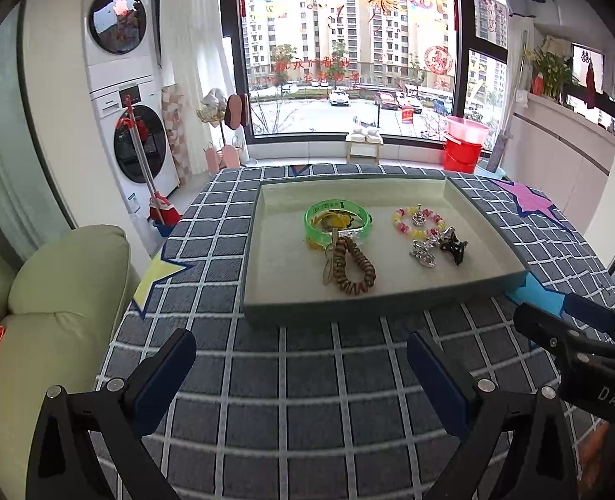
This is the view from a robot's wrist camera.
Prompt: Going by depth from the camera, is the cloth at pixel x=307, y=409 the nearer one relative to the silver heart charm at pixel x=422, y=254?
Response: Yes.

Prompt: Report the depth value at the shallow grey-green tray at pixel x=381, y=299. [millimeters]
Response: About 185 millimeters.

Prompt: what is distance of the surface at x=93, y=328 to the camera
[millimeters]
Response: About 312 millimeters.

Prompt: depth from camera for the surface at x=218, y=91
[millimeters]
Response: About 1426 millimeters.

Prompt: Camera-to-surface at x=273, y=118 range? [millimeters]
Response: About 1860 millimeters.

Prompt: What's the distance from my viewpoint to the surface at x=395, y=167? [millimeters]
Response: About 440 millimeters.

